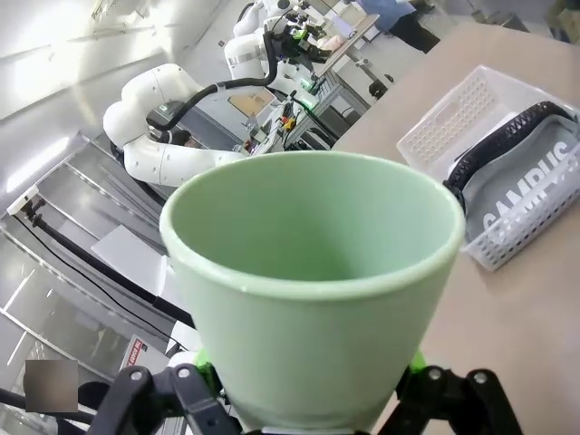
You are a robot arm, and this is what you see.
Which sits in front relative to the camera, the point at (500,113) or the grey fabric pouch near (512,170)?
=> The grey fabric pouch near (512,170)
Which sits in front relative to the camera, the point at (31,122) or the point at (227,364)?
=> The point at (227,364)
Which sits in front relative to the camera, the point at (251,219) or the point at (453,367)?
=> The point at (251,219)
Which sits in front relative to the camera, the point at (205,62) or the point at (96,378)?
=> The point at (96,378)
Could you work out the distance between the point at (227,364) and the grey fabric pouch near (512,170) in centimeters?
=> Approx. 34.7 centimeters
